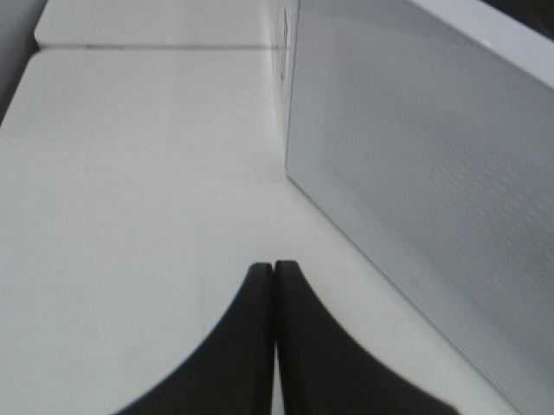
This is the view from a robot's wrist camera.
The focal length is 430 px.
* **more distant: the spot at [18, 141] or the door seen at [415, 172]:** The spot at [18, 141]
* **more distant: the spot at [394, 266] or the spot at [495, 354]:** The spot at [394, 266]
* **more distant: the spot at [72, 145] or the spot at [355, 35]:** The spot at [72, 145]
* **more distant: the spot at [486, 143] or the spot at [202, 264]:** The spot at [202, 264]
